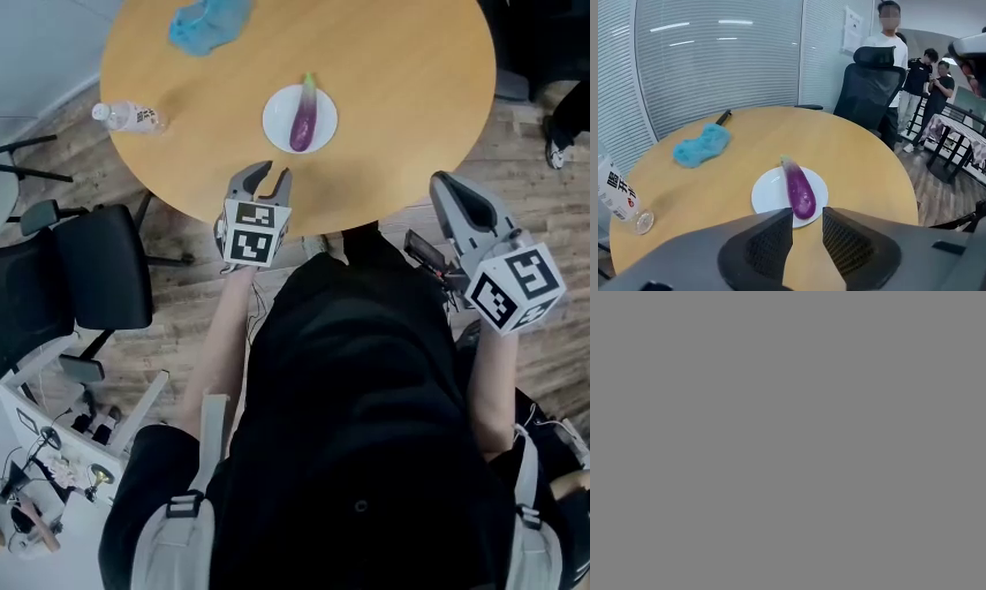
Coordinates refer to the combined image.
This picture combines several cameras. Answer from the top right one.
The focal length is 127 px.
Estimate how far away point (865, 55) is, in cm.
78.2
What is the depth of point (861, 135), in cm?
50.8
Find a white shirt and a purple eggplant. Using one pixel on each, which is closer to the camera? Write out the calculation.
White shirt: pixel (886, 39), depth ≈ 80.7 cm
Purple eggplant: pixel (800, 190), depth ≈ 20.8 cm
Comparison: 20.8 < 80.7
Closer: purple eggplant
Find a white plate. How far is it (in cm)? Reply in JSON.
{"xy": [763, 197], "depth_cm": 23.3}
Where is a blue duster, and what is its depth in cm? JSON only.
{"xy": [701, 145], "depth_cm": 32.3}
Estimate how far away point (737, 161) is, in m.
0.325
